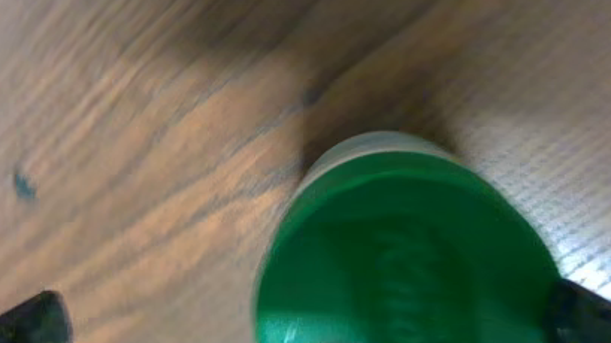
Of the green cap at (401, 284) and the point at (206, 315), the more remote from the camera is the point at (206, 315).
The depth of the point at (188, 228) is 8 inches.
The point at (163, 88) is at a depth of 8 inches.
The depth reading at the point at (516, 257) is 4 inches.
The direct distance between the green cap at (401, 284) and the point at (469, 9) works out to 4 inches.
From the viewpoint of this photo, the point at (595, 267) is 7 inches away.
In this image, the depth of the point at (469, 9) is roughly 7 inches.
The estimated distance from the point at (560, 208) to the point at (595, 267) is 1 inch.
